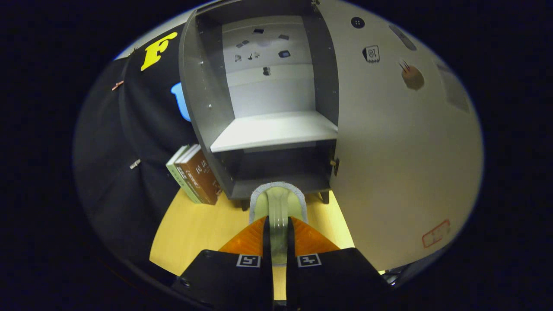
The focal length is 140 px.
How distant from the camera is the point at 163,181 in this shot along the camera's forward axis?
0.66 meters

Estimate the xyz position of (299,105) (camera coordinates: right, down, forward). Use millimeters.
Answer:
(78, -254, 518)

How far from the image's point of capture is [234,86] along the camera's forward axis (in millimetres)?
451

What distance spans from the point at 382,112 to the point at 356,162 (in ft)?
0.45

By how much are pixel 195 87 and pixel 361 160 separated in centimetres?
41.3

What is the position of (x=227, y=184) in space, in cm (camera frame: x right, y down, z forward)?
(-17.1, 8.5, 43.1)

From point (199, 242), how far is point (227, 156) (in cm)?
42.7

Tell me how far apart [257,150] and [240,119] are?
216mm

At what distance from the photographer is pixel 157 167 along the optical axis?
25.28 inches

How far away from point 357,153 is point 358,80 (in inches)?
6.50

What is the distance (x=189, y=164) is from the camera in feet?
1.42

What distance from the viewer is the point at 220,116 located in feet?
1.32

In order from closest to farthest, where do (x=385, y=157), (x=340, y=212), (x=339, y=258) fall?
1. (x=339, y=258)
2. (x=385, y=157)
3. (x=340, y=212)

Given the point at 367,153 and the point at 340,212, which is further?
the point at 340,212

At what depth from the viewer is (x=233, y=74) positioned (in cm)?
42.0

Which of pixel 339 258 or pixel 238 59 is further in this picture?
pixel 238 59

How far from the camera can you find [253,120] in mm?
479

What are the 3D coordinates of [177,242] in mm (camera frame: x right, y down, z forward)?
(-462, 425, 403)

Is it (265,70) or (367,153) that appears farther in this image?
(265,70)

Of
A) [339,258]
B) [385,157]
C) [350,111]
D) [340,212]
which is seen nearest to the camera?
[339,258]

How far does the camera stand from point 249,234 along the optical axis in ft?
0.35

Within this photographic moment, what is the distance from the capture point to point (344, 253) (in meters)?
0.07

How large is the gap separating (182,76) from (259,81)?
1.028 ft
